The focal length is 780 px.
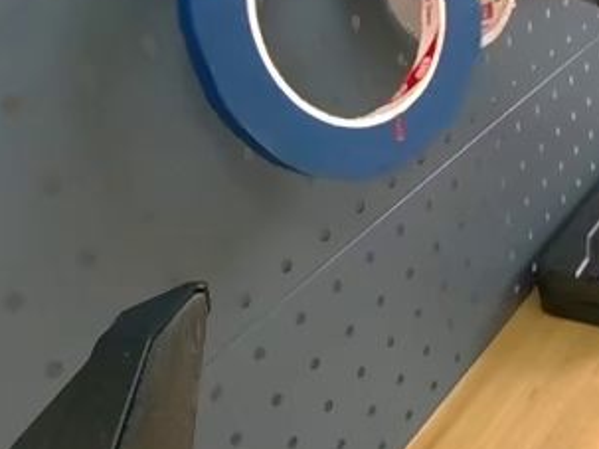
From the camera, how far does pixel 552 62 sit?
0.473 metres

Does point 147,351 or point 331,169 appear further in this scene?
point 331,169

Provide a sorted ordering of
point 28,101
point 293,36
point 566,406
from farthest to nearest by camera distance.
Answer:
point 566,406, point 293,36, point 28,101

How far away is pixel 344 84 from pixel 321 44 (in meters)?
0.020

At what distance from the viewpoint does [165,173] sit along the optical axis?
256mm

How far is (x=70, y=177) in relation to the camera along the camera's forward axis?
231mm

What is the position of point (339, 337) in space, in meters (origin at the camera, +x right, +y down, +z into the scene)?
(0.017, 0.049, 0.336)

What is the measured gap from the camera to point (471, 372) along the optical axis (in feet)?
1.414

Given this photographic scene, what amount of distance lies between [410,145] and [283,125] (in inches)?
2.34

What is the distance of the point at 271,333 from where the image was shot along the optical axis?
0.303 metres

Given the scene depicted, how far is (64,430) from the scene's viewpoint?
0.292ft

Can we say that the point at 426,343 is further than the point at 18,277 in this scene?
Yes

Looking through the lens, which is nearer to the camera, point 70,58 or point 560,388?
point 70,58

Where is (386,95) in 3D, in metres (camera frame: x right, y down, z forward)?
(0.038, -0.055, 0.337)

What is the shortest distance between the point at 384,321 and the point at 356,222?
5.5 cm

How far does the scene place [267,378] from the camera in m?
0.304

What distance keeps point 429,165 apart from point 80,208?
19.1 cm

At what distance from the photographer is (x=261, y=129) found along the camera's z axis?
0.245 meters

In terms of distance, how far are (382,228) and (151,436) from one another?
262 millimetres

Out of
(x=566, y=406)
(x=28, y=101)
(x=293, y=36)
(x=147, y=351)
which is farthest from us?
(x=566, y=406)

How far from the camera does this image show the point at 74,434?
0.289ft

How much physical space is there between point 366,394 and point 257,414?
0.073 metres

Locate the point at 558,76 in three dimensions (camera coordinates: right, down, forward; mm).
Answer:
(162, -94, 480)
